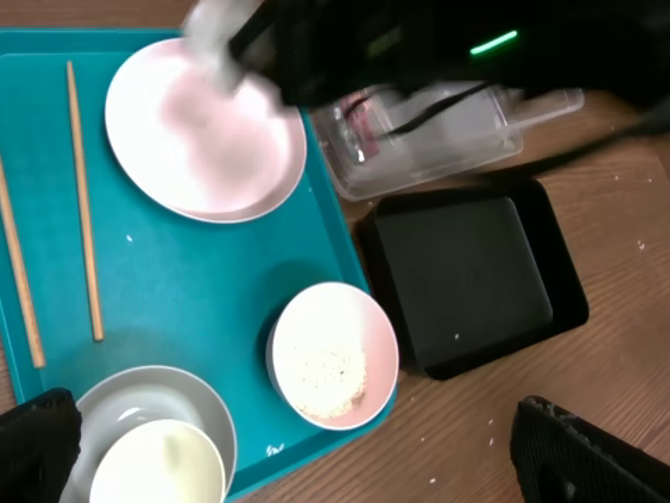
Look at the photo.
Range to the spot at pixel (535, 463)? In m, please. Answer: about 0.091 metres
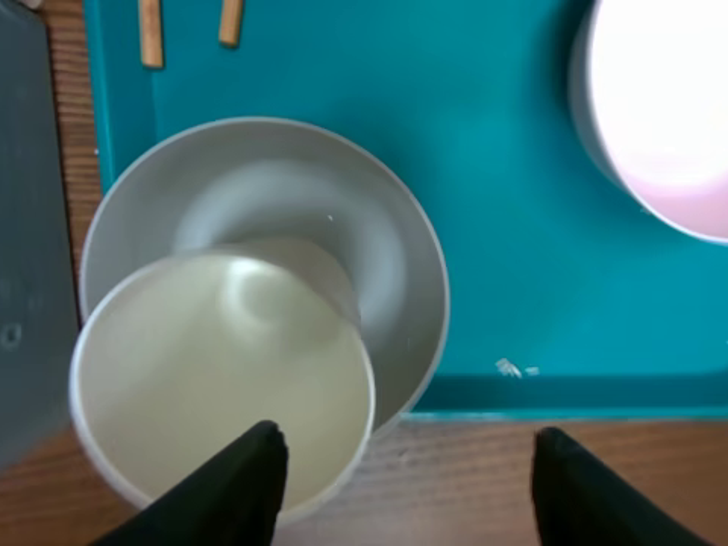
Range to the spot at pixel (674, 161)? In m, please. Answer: about 0.185 metres
